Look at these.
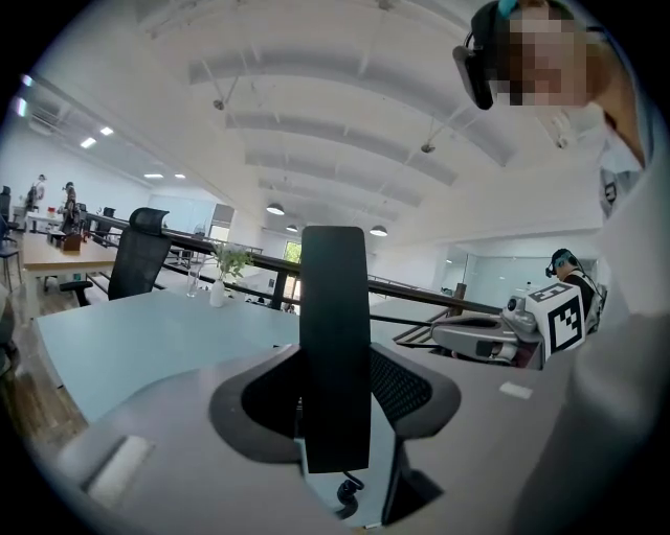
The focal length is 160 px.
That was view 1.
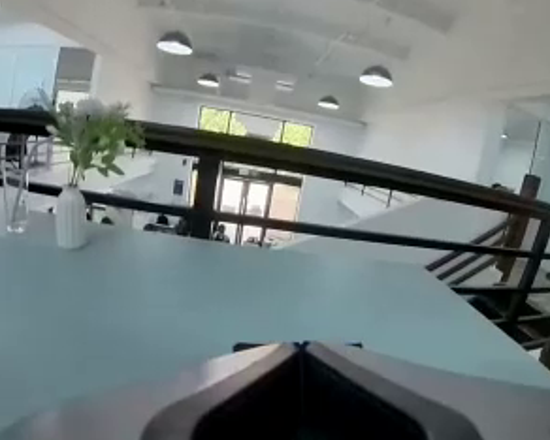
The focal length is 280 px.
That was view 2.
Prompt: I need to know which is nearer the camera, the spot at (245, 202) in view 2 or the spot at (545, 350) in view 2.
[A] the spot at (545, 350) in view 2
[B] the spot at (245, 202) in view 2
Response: A

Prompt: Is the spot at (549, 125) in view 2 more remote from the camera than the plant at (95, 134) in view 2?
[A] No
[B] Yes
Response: B

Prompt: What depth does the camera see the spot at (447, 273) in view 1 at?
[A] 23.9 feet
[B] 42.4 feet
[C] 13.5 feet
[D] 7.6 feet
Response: C

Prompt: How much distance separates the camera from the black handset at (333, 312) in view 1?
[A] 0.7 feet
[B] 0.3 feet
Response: B

